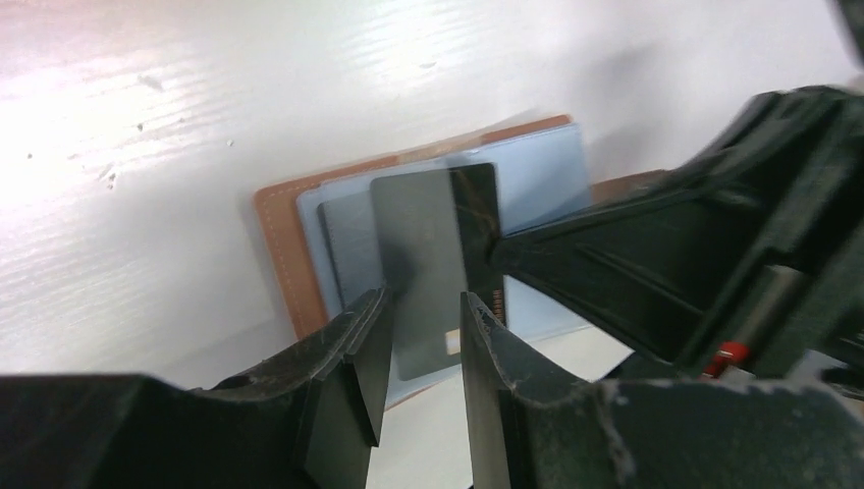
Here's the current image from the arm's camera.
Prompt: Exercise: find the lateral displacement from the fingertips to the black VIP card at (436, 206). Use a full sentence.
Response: Taken left-right from the claw, the black VIP card at (436, 206) is located 4 millimeters to the right.

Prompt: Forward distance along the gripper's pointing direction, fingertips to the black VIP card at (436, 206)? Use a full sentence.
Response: In the pointing direction, the distance still to close between the jaws and the black VIP card at (436, 206) is 45 millimeters.

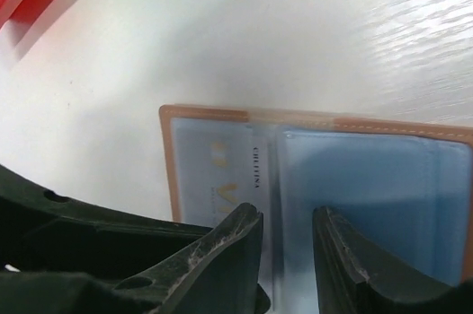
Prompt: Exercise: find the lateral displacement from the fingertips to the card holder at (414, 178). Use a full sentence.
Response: Taken left-right from the claw, the card holder at (414, 178) is located 42 millimeters to the right.

